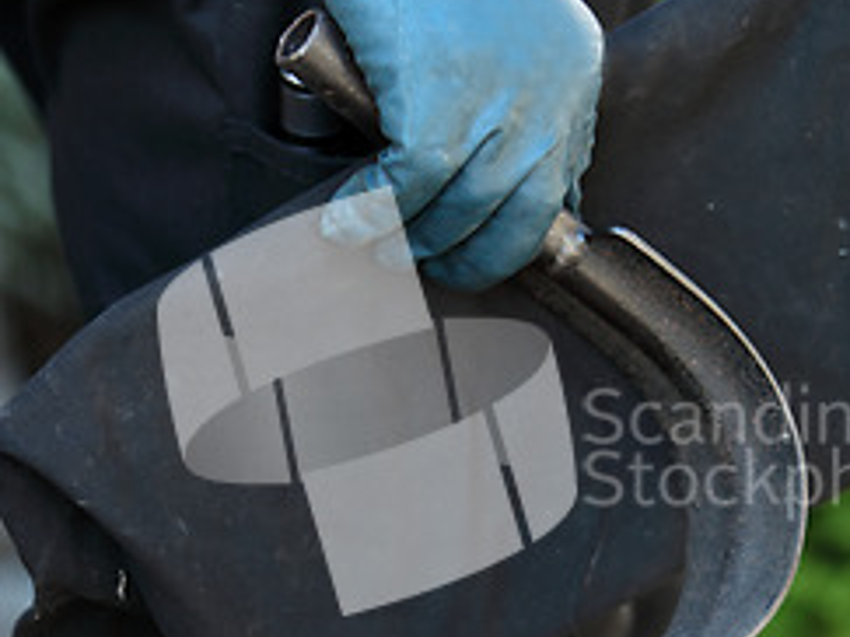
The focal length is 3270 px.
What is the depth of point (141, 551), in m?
1.371
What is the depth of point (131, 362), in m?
1.369
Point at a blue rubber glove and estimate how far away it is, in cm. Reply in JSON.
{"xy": [431, 5], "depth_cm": 133.9}
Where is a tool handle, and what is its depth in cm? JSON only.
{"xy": [355, 103], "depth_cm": 135.3}
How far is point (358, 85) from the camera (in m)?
1.353
